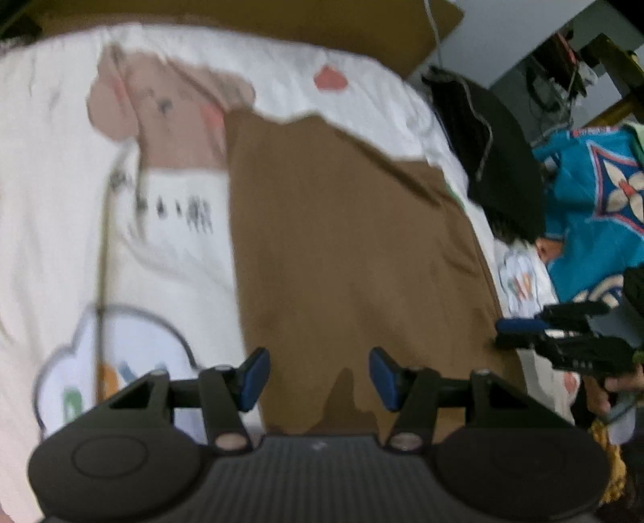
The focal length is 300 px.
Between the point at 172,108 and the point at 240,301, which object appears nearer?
the point at 240,301

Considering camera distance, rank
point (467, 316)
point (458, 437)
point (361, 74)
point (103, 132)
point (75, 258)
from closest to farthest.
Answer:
1. point (458, 437)
2. point (75, 258)
3. point (103, 132)
4. point (467, 316)
5. point (361, 74)

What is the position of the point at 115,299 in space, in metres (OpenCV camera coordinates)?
(-0.128, 0.010, 0.153)

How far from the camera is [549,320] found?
24.1cm

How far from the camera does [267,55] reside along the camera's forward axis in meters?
0.31

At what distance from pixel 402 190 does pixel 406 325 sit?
136 mm

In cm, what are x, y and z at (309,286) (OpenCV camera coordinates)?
(-0.8, 0.2, 20.1)

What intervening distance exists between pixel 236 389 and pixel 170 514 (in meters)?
0.06

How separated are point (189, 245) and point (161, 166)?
0.07 meters

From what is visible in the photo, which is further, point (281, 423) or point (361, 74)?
point (361, 74)

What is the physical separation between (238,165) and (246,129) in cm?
3.5

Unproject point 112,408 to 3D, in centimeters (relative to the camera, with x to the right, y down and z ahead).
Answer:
(-6.3, 3.8, 6.8)

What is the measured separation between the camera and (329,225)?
0.22 meters

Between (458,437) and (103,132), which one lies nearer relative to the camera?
(458,437)

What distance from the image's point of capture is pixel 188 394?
85mm

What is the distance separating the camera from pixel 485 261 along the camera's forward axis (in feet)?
0.95

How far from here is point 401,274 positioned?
244 mm

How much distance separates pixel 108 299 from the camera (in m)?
0.15

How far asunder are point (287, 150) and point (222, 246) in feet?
0.29

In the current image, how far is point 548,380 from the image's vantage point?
14.06 inches

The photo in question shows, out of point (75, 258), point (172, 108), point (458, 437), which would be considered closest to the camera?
point (458, 437)

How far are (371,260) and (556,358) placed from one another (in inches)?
7.31

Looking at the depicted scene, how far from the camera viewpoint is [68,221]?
143 millimetres
